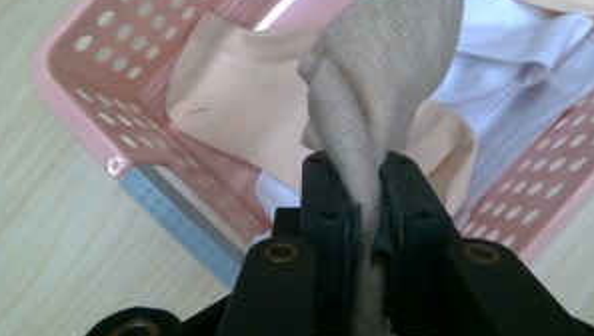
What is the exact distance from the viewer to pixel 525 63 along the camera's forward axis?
0.717 feet

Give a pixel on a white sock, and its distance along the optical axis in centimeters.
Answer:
[535,53], 20.7 centimeters

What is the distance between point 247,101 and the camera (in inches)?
10.14

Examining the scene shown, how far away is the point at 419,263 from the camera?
78 millimetres

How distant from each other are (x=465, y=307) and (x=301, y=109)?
0.199 m

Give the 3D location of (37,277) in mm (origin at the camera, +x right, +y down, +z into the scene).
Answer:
(-159, 67, 273)

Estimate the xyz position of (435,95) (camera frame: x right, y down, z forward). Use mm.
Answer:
(76, -40, 235)

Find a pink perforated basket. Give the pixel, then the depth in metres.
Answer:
[95,45], 0.208 metres

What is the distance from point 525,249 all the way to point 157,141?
7.05 inches

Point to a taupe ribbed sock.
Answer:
(385, 75)

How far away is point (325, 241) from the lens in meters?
0.080

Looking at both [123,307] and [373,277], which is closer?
[373,277]

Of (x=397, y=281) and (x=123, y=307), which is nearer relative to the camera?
(x=397, y=281)

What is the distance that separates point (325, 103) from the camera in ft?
0.321

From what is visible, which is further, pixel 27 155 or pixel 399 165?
pixel 27 155

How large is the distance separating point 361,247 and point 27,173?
0.261 m

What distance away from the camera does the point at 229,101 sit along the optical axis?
0.848 feet

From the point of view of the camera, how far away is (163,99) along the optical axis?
0.266m

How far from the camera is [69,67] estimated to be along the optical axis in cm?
20.1

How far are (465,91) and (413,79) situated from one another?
0.445 feet
